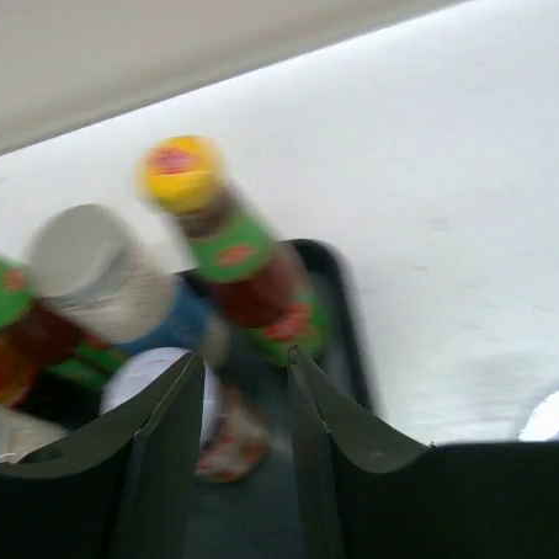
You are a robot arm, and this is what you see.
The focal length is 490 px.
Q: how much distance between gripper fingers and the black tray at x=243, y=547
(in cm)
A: approx 20.0 cm
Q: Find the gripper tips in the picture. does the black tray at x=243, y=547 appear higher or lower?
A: lower
